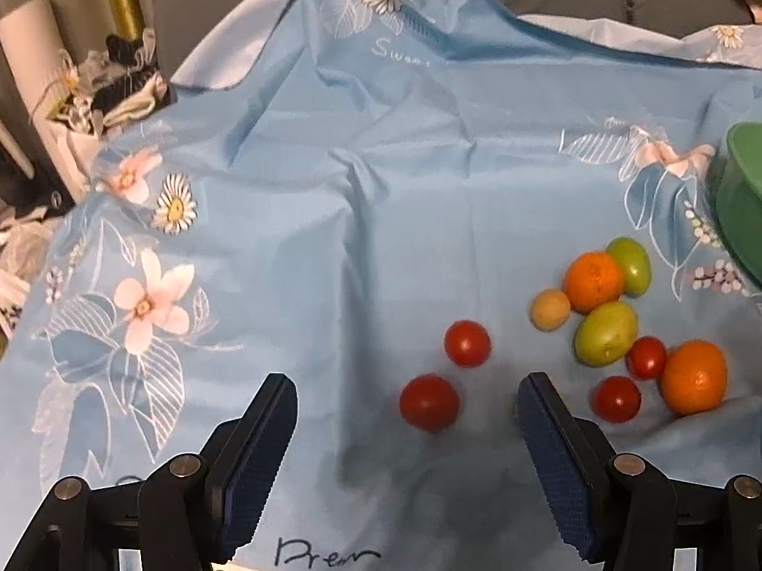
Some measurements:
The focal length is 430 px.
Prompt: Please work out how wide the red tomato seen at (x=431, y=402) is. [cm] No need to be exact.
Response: 3 cm.

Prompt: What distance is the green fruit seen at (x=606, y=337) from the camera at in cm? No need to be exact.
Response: 23 cm.

